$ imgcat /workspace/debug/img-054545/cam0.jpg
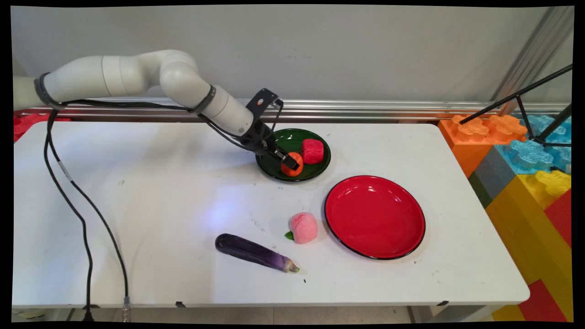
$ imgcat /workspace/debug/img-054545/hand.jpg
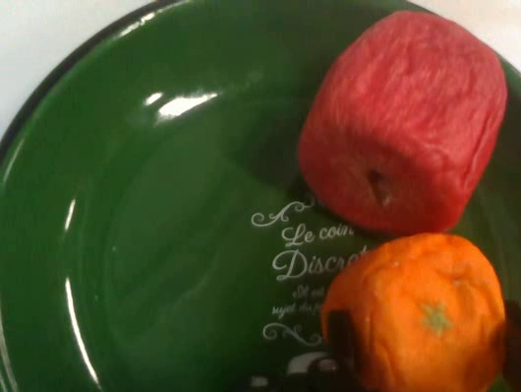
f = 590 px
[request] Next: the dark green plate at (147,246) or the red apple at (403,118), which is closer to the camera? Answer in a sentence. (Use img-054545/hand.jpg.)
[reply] In the comparison between the dark green plate at (147,246) and the red apple at (403,118), the closer to the camera is the red apple.
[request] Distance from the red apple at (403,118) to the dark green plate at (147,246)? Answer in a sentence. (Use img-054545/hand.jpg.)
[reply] Going straight from the dark green plate at (147,246) to the red apple at (403,118) covers 10.6 centimeters.
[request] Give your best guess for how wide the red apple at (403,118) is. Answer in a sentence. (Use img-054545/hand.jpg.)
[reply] For the red apple at (403,118), the width is 6.1 centimeters.
